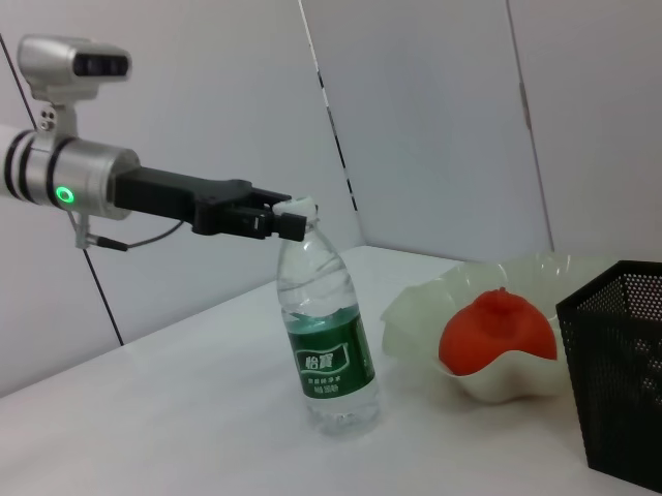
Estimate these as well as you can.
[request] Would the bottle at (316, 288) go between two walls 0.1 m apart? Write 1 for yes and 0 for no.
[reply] 1
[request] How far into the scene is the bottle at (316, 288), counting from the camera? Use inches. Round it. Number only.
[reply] 18
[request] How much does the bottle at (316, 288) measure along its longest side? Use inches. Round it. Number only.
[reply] 7
